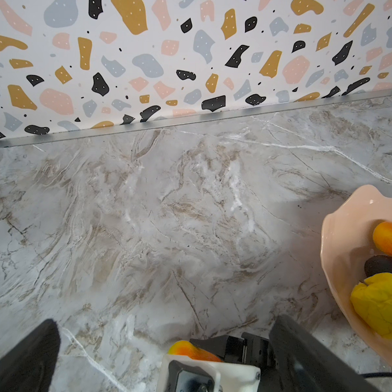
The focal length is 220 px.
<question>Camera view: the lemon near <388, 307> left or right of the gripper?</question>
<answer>right</answer>
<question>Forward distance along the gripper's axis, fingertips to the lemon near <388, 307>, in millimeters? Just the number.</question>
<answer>120</answer>
